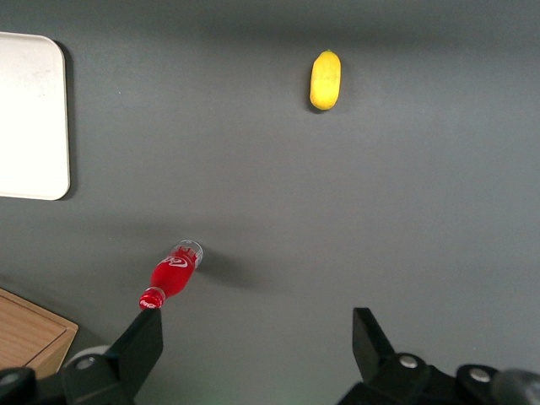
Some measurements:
I'm about to grab the yellow fruit. How wide is it in millimeters? Tell me briefly.
My estimate is 47 mm.
For the log: distance between the yellow fruit near (326,80) and the red bottle near (171,275) in millimeters? Tell me briefly.
Close to 370 mm.
Tell me the actual length of the yellow fruit. In millimeters, please. Tell me briefly.
90 mm end to end.
The white tray and the red bottle: which is further from the camera? Tell me briefly.
I'd go with the white tray.
Tell me the distance between the camera and the yellow fruit. In millimeters, please. Tell me briefly.
The depth is 492 mm.
Say the depth of the cabinet. In millimeters, please. Tell me briefly.
Its depth is about 548 mm.
